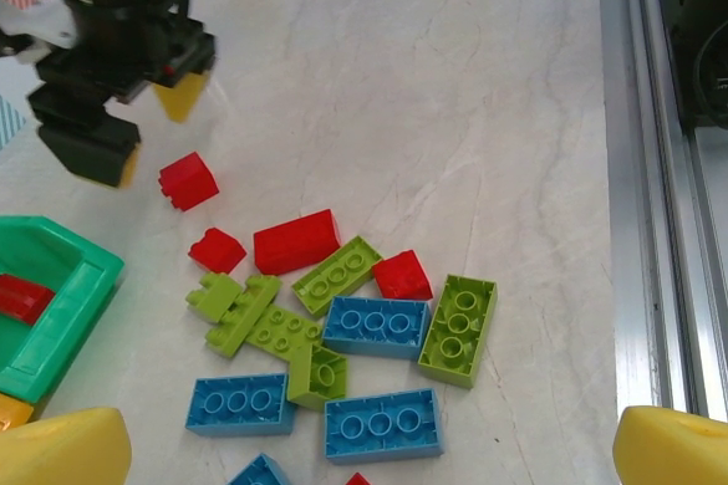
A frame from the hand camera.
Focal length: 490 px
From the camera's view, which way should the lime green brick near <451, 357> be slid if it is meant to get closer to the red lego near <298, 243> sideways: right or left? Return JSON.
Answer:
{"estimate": "left"}
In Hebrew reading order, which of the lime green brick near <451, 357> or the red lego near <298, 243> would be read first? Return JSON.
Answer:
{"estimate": "the lime green brick"}
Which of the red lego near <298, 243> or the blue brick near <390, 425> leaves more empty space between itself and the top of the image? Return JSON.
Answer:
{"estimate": "the blue brick"}
